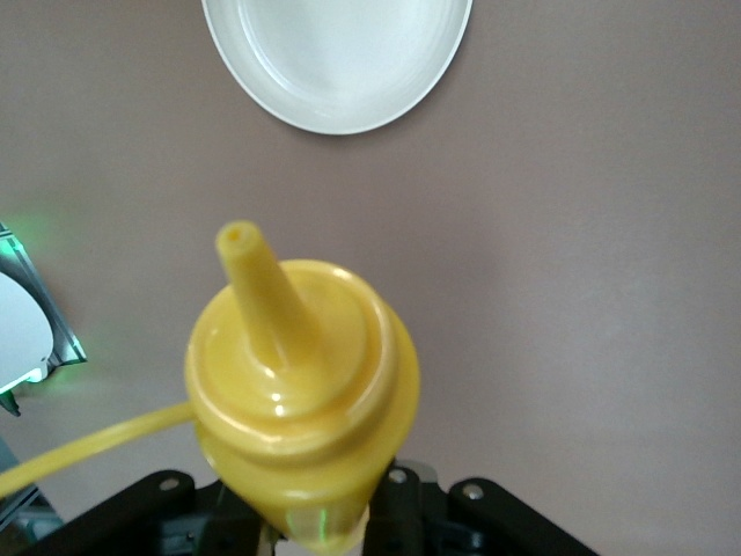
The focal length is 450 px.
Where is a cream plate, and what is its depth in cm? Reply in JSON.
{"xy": [332, 66], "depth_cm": 34.6}
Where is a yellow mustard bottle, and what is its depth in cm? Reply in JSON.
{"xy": [302, 373], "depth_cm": 9.0}
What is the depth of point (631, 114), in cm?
31.5
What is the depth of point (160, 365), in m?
0.54
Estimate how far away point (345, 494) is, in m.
0.10
